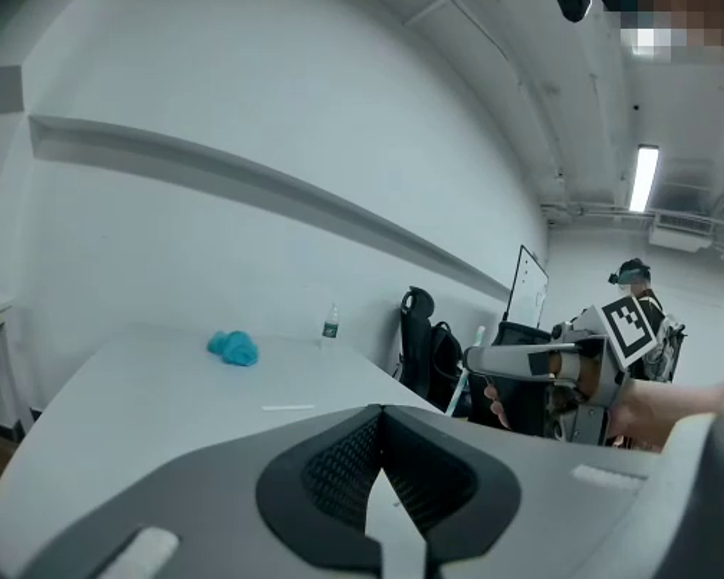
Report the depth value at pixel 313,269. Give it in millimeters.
roughly 1195 millimeters
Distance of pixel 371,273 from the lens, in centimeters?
roughly 141.4 centimeters
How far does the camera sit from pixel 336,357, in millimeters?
roughly 929 millimeters
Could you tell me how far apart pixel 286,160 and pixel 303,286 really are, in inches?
roughly 25.0 inches
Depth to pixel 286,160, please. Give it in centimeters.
roughly 88.2 centimeters
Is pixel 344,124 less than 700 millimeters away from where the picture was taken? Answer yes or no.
no
